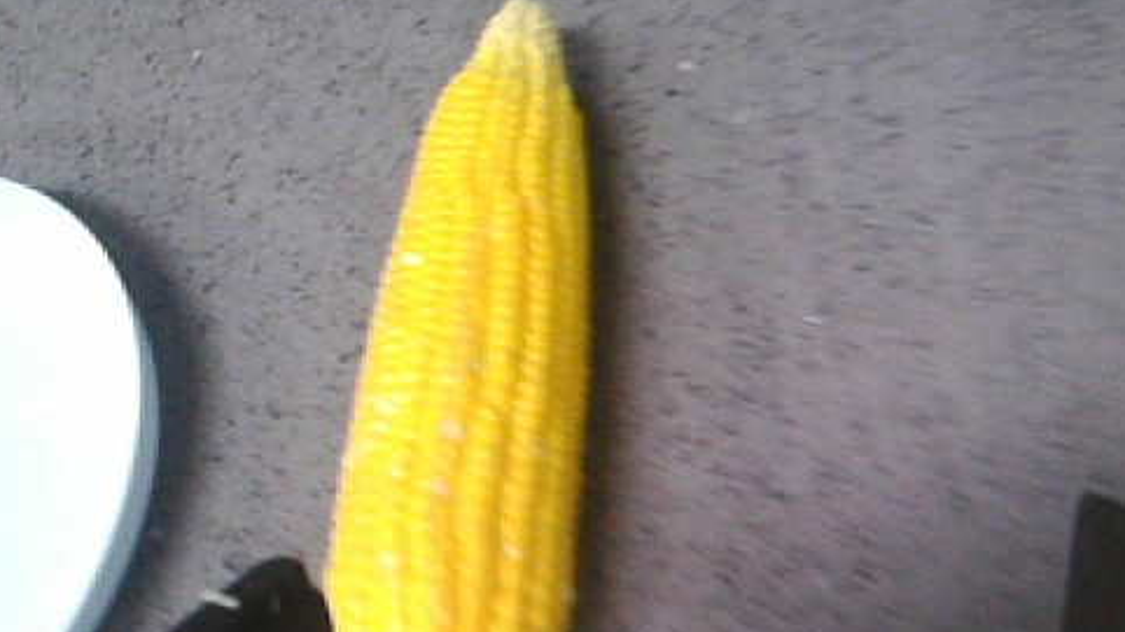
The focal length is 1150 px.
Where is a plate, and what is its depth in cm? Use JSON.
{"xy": [50, 390], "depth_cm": 32.1}
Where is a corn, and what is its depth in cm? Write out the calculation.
Position in the image: (460, 483)
Edges: (362, 361), (588, 376)
Span in the image = √((588 − 362)² + (376 − 361)²) = 226 px
Actual span ≈ 5.0 cm
Distance = focal length × actual span ÷ span in the image = 1150 × 5.0 ÷ 226 = 25.4 cm
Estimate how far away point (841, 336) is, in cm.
28.0
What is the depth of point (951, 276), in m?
0.280
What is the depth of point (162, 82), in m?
0.364
